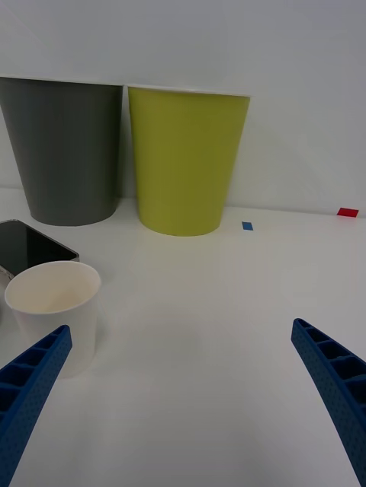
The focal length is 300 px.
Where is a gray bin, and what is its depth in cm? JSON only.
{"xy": [66, 151], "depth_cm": 45.4}
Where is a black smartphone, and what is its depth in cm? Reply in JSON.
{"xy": [19, 247], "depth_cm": 37.6}
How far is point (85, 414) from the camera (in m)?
0.23
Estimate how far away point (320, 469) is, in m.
0.21
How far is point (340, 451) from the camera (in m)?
0.22
